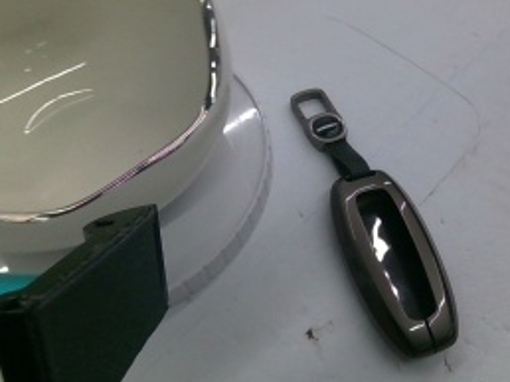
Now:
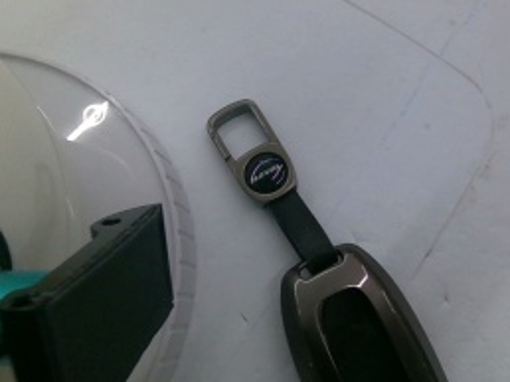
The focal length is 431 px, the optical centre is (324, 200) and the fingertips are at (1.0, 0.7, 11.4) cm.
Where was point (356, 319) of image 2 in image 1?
[382, 210]
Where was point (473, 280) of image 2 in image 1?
[462, 212]
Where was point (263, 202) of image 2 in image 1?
[323, 143]
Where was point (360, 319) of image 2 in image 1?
[385, 210]
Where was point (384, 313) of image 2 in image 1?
[401, 207]
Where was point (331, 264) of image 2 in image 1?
[366, 175]
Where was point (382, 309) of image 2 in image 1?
[400, 204]
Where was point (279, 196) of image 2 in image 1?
[335, 141]
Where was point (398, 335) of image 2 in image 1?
[411, 223]
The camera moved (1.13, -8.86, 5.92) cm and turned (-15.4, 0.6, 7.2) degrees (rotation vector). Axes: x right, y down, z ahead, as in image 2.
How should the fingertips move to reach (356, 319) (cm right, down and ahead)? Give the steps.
Same point in image 1: (382, 210)
Lens distortion: small
Without the rotation = (382, 210) rotated by (15.4, -0.6, -7.2) degrees = (373, 85)
Shift in y = 85 - 319 = -234 px
Pixels from centre = 85 - 200 = -115 px
Depth = (focal length × move down - pixels from centre × move ahead) / shift = (431 × (-8.86) - (-115) × 5.92) / (-234) = (-3818.66 - (-680.8)) / (-234) = -3137.86 / (-234) = 13.4 cm
Right of the camera = (x - centre x) × depth / focal length = (356 - 324) × 13.4 / 431 = 1.0 cm
Down from the camera = (y - centre y) × depth / focal length = (319 - 200) × 13.4 / 431 = 3.7 cm
From the fingertips = (right, down, depth) - fingertips = (1.0, 3.7, 13.4) - (1.0, 0.7, 11.4) = (0.0, 3.0, 2.0) cm
Would closing now pinch that exact spot? no
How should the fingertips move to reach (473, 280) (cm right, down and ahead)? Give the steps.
Same point in image 1: (462, 212)
Lens distortion: small
Without the rotation = (462, 212) rotated by (15.4, -0.6, -7.2) degrees = (455, 77)
Shift in y = 77 - 280 = -203 px
Pixels from centre = 77 - 200 = -123 px
Depth = (focal length × move down - pixels from centre × move ahead) / shift = (431 × (-8.86) - (-123) × 5.92) / (-203) = (-3818.66 - (-728.16)) / (-203) = -3090.5 / (-203) = 15.2 cm
Right of the camera = (x - centre x) × depth / focal length = (473 - 324) × 15.2 / 431 = 5.3 cm
Down from the camera = (y - centre y) × depth / focal length = (280 - 200) × 15.2 / 431 = 2.8 cm
From the fingertips = (right, down, depth) - fingertips = (5.3, 2.8, 15.2) - (1.0, 0.7, 11.4) = (4.3, 2.1, 3.8) cm
Would closing now pinch that exact spot? no
